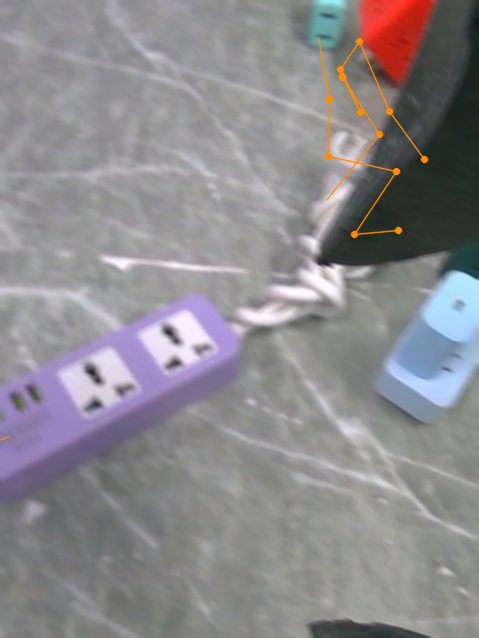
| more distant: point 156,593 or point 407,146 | Point 156,593 |
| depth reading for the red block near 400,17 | 51 cm |
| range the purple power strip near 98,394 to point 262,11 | 44 cm |
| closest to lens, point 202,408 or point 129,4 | Point 202,408 |
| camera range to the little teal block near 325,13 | 56 cm |
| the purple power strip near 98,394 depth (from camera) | 33 cm |
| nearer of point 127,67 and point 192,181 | Point 192,181 |
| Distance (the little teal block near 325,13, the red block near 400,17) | 8 cm |
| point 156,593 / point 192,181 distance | 30 cm |
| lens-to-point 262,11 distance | 62 cm |
